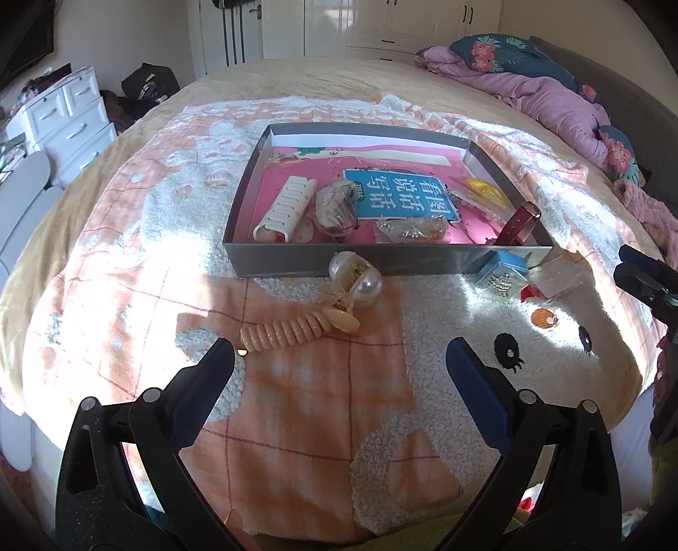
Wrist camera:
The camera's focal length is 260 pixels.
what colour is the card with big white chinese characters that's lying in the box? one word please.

blue

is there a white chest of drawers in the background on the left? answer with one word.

yes

The grey tray near (x=296, y=261) and the blue card near (x=401, y=196): which of them is farther from the lens?

blue card

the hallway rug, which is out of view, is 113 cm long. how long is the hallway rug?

the hallway rug is 113 cm long.

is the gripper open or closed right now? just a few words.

it's open

